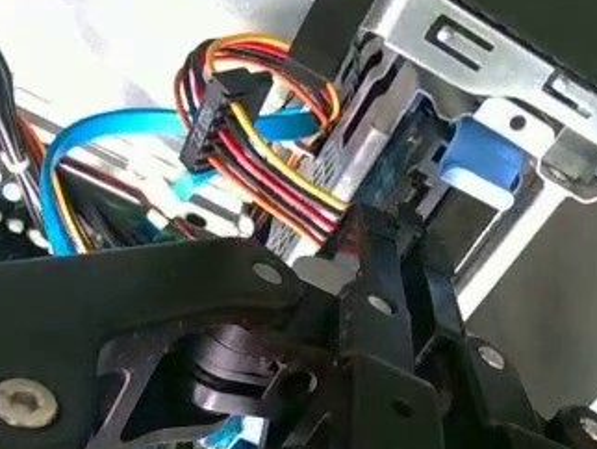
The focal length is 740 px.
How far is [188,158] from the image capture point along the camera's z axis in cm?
15.7

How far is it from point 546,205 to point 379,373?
0.08m

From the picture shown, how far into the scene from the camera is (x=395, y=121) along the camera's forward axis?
164 millimetres

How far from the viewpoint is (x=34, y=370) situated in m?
0.07

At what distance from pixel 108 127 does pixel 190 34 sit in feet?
0.41

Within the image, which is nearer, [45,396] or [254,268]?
[45,396]

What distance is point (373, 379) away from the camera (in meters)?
0.09

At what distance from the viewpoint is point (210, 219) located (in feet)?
1.07

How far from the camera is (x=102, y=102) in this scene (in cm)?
31.8

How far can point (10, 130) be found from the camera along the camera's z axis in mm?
243

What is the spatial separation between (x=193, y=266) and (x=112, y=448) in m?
0.03

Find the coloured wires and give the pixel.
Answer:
(275,180)

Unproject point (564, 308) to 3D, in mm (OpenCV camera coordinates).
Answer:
(89, 28, 239)

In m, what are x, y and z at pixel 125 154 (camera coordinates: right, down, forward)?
(-0.069, -0.027, 0.301)

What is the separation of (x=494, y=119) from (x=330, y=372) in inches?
2.92

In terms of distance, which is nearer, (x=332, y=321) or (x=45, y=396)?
(x=45, y=396)

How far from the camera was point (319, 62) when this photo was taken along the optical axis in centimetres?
13.5

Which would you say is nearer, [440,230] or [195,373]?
[195,373]
